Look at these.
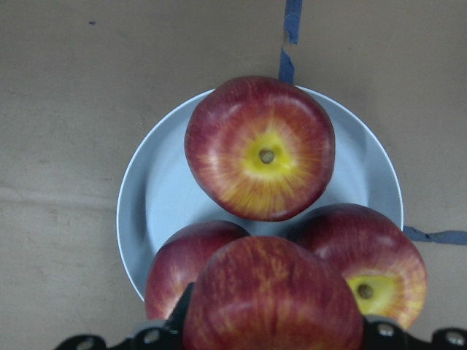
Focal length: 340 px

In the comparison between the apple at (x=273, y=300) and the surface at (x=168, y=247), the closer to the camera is the apple at (x=273, y=300).
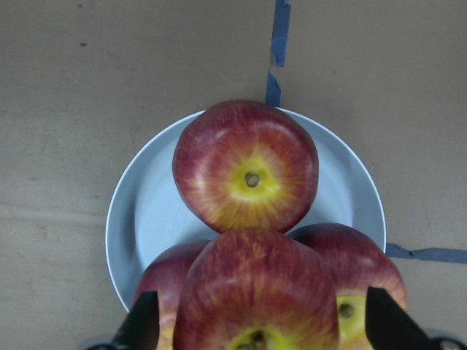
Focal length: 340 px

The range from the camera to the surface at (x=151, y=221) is 23.1 cm.
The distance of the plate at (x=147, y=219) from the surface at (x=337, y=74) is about 16.1 cm.
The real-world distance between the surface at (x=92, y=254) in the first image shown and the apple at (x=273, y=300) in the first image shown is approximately 18.2 cm.
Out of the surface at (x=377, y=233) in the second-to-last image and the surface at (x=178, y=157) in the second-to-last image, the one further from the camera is the surface at (x=178, y=157) in the second-to-last image.
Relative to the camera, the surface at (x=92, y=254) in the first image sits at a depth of 24.2 cm.
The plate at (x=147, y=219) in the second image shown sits 23.1 cm from the camera.
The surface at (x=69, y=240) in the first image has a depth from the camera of 24.0 cm.
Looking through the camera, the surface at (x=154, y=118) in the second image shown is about 22.7 cm away.
